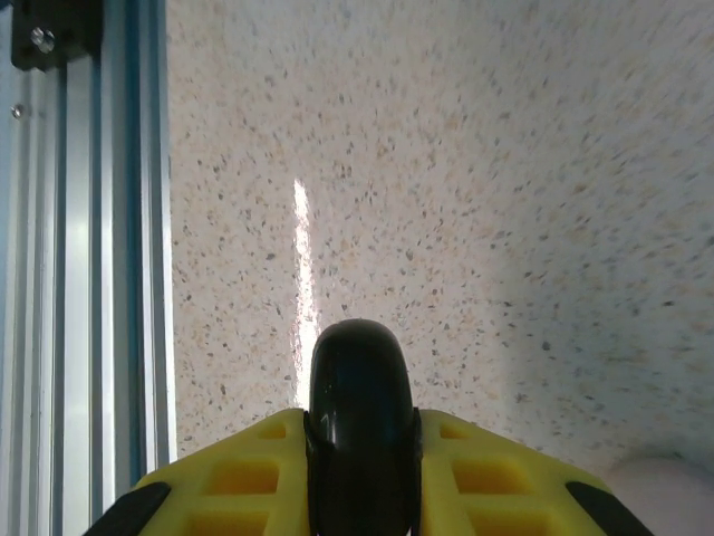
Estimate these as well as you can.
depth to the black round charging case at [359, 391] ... 8.0 centimeters
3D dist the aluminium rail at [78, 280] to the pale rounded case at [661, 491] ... 31.0 centimeters
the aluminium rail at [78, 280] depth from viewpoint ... 26.8 centimeters
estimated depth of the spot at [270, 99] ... 23.9 centimeters
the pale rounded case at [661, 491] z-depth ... 14.9 centimeters
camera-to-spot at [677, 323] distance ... 16.8 centimeters
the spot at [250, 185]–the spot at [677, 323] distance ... 20.6 centimeters
